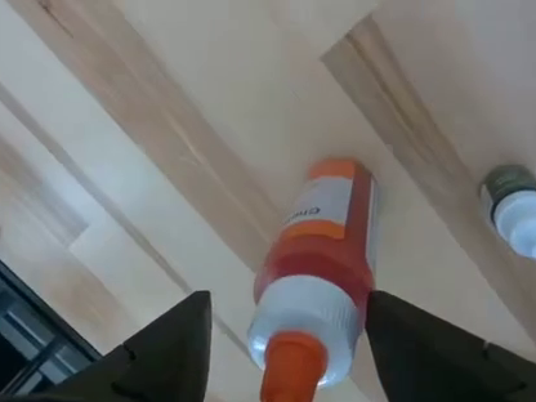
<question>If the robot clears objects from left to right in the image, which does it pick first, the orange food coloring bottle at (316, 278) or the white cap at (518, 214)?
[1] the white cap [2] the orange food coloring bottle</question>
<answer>[2] the orange food coloring bottle</answer>
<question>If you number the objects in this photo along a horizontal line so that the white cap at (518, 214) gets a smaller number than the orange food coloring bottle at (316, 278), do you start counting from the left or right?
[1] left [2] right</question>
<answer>[2] right</answer>
